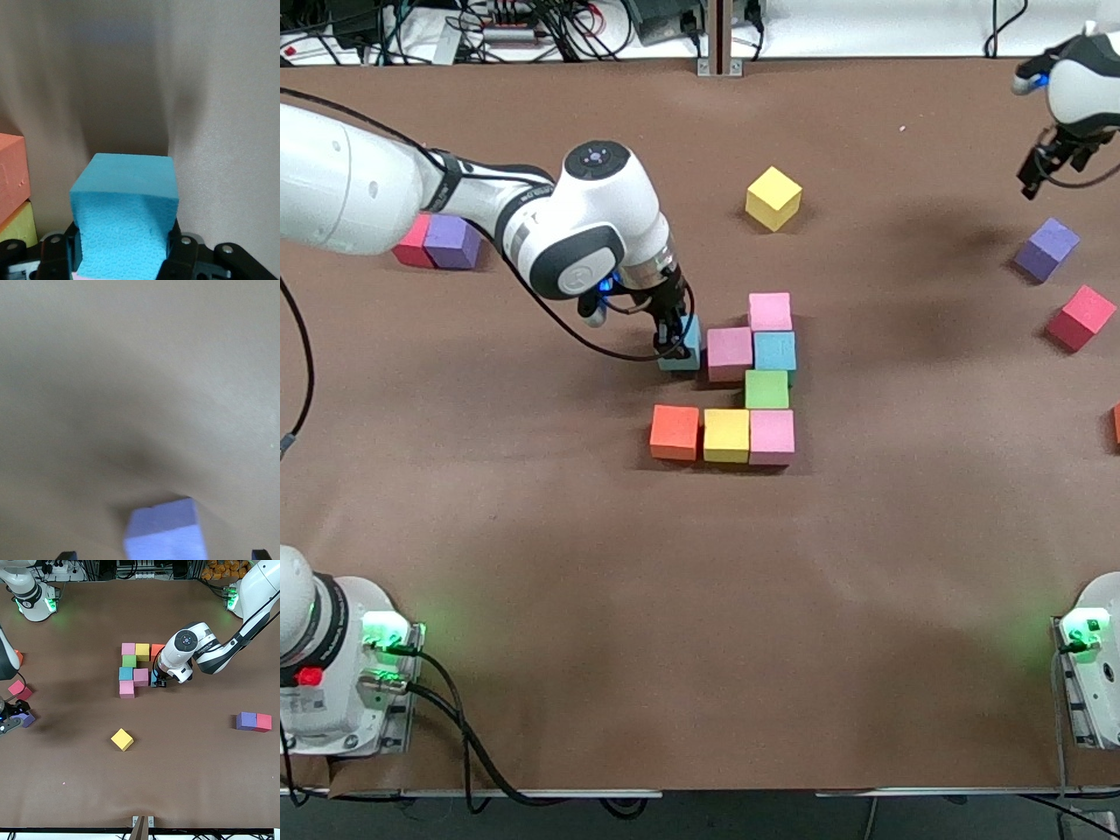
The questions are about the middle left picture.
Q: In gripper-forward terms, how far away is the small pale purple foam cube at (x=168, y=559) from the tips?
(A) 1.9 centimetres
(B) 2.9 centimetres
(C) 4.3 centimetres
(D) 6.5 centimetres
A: D
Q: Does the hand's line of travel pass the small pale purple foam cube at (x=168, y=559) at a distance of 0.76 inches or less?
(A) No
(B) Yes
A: A
